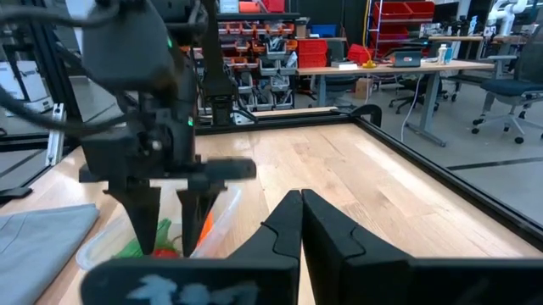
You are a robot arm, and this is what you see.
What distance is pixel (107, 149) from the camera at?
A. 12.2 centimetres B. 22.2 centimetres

B.

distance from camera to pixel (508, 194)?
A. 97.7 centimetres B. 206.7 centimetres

B.

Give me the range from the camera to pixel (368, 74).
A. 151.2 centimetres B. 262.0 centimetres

B.

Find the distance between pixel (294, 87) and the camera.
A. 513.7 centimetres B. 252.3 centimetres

B.

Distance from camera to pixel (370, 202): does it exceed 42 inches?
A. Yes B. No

B.

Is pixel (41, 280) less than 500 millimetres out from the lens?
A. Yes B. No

A.

